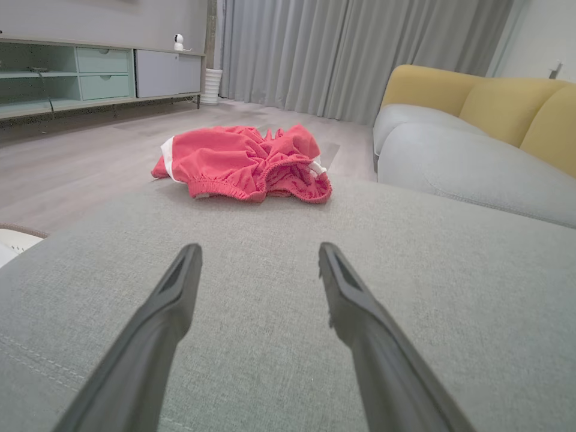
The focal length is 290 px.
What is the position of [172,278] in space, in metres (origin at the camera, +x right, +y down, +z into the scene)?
(-0.034, 0.019, 0.084)

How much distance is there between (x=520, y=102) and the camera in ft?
5.363

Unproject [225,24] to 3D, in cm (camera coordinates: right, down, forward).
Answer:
(-77.3, -239.5, 364.6)

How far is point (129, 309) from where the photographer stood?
0.660 feet

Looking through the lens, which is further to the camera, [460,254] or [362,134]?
[362,134]

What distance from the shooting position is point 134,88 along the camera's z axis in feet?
6.655

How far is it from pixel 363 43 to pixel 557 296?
379.2cm

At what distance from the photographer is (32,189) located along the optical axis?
1.011 m

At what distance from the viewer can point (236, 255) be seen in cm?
26.3

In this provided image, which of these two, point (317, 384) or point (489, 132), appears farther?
point (489, 132)

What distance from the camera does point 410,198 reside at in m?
0.451

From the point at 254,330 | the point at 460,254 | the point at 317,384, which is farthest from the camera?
the point at 460,254

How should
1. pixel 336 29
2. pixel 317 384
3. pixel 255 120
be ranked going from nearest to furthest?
pixel 317 384 → pixel 255 120 → pixel 336 29

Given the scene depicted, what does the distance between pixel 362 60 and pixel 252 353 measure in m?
3.911

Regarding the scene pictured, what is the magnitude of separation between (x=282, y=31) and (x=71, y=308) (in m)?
4.059

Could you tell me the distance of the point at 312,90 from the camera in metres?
3.741

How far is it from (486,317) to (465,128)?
180.6 cm

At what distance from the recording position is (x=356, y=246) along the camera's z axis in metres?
0.300

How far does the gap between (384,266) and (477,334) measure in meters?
0.086

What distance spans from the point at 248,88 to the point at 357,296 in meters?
4.224

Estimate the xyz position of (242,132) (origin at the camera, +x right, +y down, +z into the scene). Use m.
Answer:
(-0.066, -0.119, 0.419)

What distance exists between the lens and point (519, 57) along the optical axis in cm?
257.6

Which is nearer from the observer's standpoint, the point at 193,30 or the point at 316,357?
the point at 316,357
